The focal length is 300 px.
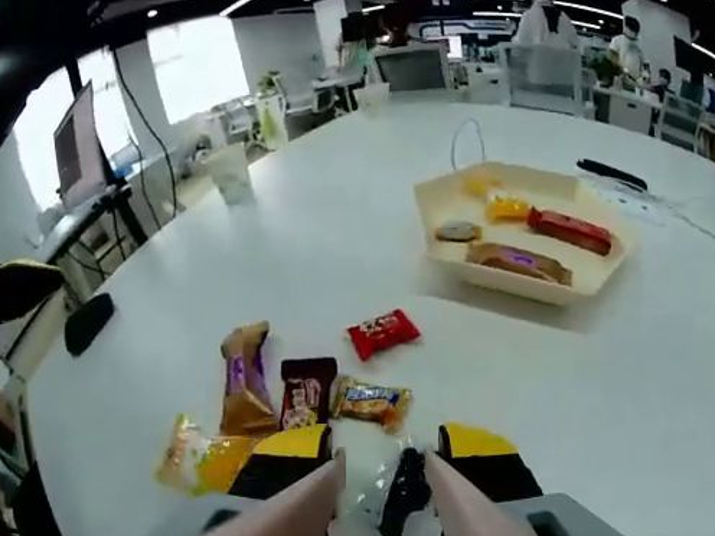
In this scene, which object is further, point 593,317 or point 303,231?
point 303,231

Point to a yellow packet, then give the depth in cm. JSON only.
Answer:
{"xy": [199, 458], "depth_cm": 12.8}

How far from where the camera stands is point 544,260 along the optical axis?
19.2cm

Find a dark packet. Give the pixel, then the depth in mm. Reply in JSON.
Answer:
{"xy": [306, 389], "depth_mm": 164}

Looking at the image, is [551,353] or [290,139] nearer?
[551,353]

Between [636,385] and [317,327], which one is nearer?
[636,385]

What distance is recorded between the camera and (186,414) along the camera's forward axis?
0.17m

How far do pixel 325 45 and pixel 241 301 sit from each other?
248.04 inches

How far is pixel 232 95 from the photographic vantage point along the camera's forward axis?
13.808ft

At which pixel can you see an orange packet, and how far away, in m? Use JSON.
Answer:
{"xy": [372, 401], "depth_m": 0.155}

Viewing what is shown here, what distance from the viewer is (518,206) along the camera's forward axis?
0.26m

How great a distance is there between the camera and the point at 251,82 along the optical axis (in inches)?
170.12

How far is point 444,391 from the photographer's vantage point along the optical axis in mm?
158

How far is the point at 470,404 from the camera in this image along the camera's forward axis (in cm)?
14.7

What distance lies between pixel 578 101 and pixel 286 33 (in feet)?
17.86

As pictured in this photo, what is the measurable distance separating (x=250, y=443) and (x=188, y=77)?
17.195ft

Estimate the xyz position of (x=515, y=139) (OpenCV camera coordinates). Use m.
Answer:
(0.287, -0.246, 0.477)

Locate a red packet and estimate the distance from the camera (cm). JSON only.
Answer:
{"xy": [382, 333], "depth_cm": 18.5}

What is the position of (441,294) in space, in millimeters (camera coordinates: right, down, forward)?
(62, 19, 217)

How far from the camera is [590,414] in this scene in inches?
4.67

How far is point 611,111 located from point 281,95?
3343mm
